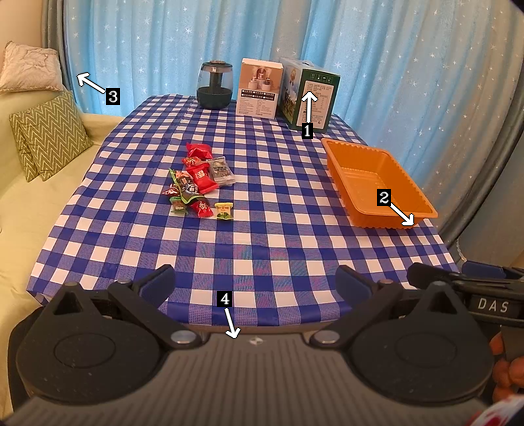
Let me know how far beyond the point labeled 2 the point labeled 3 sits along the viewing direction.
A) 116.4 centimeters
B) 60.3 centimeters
B
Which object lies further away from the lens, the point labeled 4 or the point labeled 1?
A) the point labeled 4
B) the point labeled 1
B
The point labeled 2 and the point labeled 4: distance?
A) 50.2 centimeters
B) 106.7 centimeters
A
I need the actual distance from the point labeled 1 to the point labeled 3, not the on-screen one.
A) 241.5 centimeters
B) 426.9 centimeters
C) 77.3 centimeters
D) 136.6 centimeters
D
